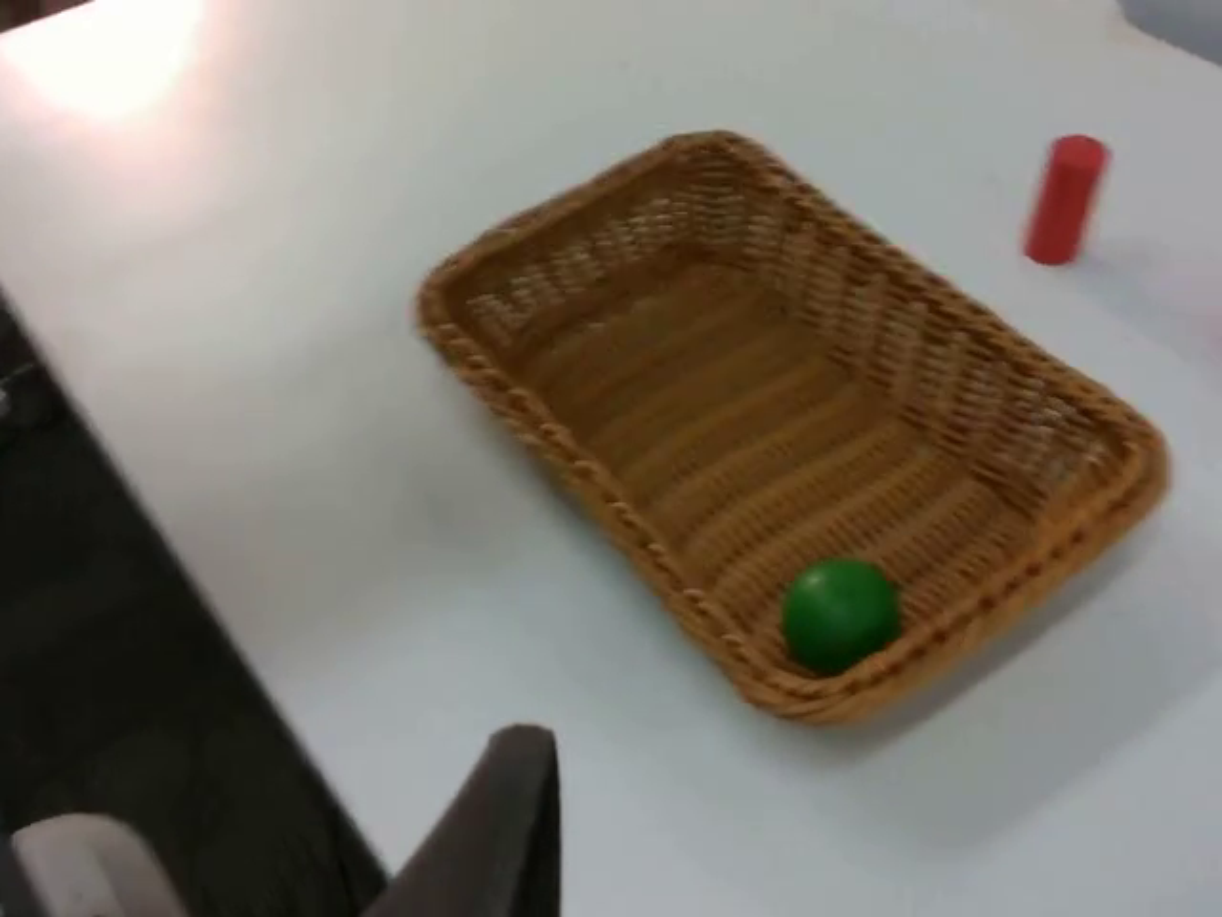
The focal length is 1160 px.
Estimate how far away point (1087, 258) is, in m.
0.614
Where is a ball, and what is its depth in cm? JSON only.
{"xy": [839, 616], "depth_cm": 41.5}
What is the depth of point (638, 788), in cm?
42.2
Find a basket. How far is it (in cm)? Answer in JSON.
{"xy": [802, 419], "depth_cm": 53.2}
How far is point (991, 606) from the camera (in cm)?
40.6
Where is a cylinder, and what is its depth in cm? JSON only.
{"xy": [1064, 197], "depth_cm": 58.4}
